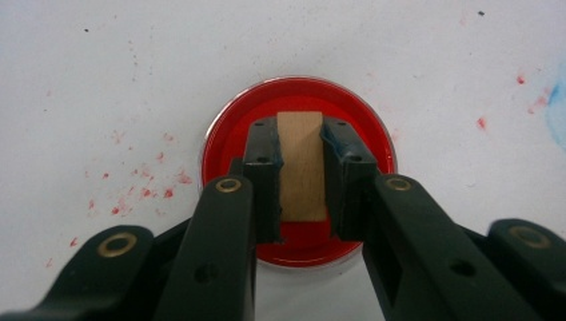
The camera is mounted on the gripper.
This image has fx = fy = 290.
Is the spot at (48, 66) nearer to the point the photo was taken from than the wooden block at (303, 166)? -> No.
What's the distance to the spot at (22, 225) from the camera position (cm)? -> 12.6 cm.
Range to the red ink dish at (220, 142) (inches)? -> 4.6 in.
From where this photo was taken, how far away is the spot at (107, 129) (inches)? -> 5.3 in.
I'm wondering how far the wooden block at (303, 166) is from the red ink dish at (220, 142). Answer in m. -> 0.039 m.
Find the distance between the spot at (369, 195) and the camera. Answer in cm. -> 8.1 cm.
